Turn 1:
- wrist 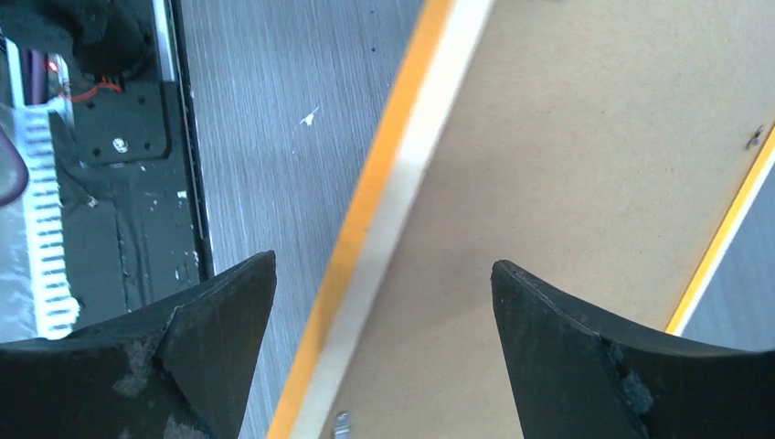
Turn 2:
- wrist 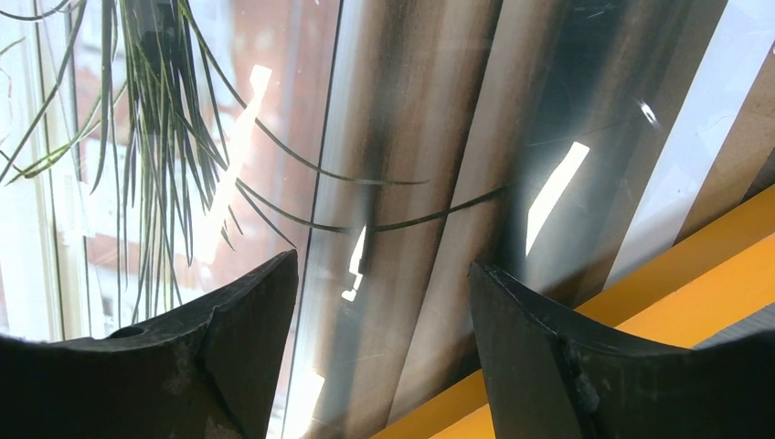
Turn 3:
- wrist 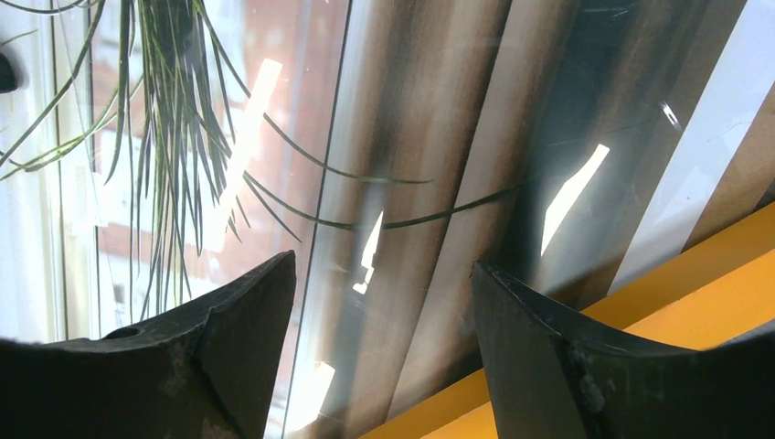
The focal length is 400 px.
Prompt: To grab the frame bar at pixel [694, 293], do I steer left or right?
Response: right

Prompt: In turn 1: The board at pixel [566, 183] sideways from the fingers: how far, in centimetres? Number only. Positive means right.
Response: 9.0

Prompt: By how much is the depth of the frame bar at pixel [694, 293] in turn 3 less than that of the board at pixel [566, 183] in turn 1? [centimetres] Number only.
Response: 7.1

